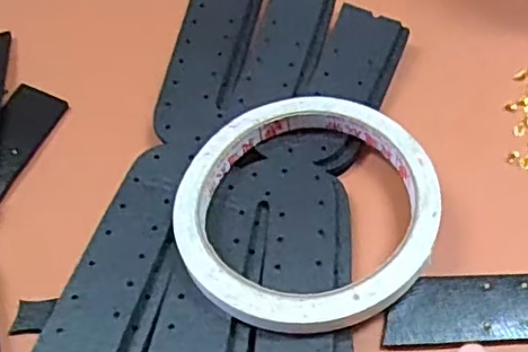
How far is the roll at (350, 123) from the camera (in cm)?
23.2
